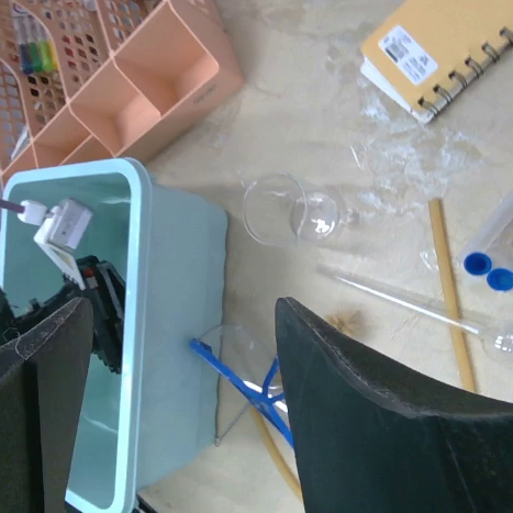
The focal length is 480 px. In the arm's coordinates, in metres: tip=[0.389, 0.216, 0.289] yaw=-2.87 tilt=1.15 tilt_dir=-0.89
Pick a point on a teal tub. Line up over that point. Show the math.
Teal tub: pixel (157, 227)
Going straight down, the gripper lands at: (434, 304)
Error right in the image: about -0.170 m
Error up in the image: about 0.062 m
Image right, in the arm's axes = (cos(yaw), sin(yaw)) = (cos(-2.87), sin(-2.87)) = (-0.963, -0.268)
Image up, in the arm's axes = (-sin(yaw), cos(yaw)) = (0.268, -0.963)
Move = error right * image right + error up * image up = -0.170 * (-0.963, -0.268) + 0.062 * (0.268, -0.963) = (0.180, -0.014) m
New position = tip + move = (0.389, 0.216) + (0.180, -0.014) = (0.569, 0.202) m
Length of the move = sqrt(0.180^2 + (-0.014)^2) = 0.181 m
Lined up before the move (within 0.02 m)? 0.181 >= 0.02, so no
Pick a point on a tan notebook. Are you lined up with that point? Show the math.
Tan notebook: pixel (455, 24)
Going straight down, the gripper lands at: (434, 304)
Error right in the image: about 0.031 m
Error up in the image: about 0.199 m
Image right, in the arm's axes = (cos(yaw), sin(yaw)) = (cos(-2.87), sin(-2.87)) = (-0.963, -0.268)
Image up, in the arm's axes = (-sin(yaw), cos(yaw)) = (0.268, -0.963)
Move = error right * image right + error up * image up = 0.031 * (-0.963, -0.268) + 0.199 * (0.268, -0.963) = (0.023, -0.200) m
New position = tip + move = (0.389, 0.216) + (0.023, -0.200) = (0.412, 0.016) m
Length of the move = sqrt(0.023^2 + (-0.200)^2) = 0.201 m
Lined up (within 0.02 m)? 0.201 >= 0.02, so no
